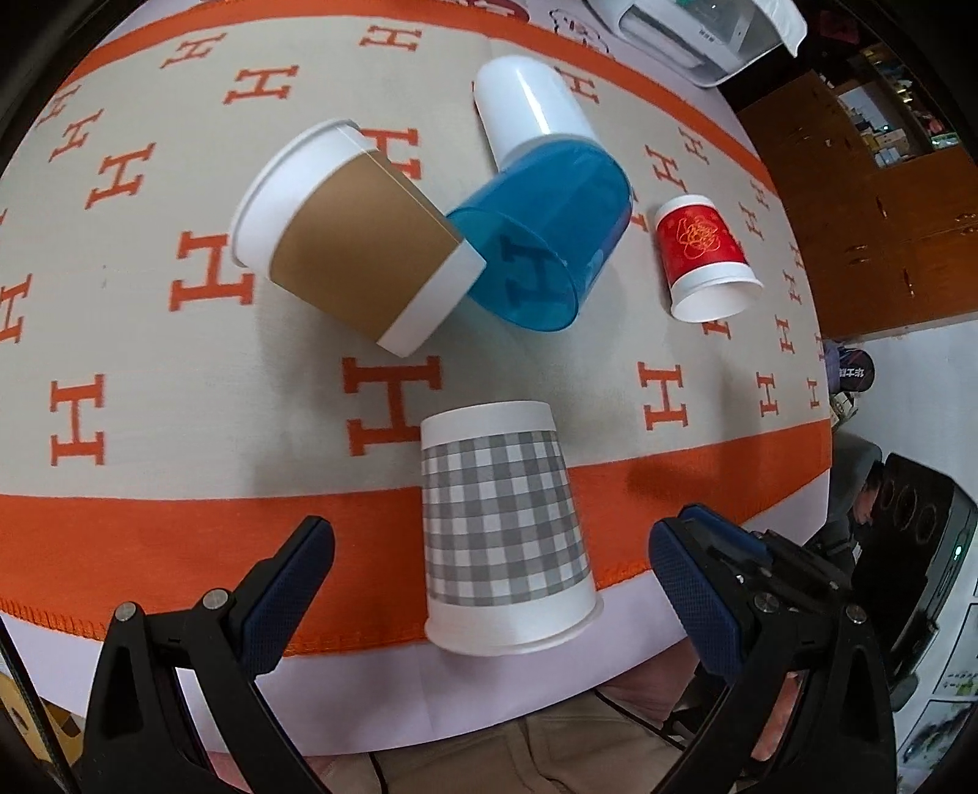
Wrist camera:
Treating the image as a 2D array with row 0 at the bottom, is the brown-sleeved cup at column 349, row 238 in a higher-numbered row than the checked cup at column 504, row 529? Yes.
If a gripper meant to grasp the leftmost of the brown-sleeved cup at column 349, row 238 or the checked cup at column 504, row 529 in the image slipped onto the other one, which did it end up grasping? The checked cup.
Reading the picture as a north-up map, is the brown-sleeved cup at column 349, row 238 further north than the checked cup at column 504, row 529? Yes.
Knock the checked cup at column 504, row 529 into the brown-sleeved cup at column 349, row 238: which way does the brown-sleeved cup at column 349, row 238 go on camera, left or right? Left.
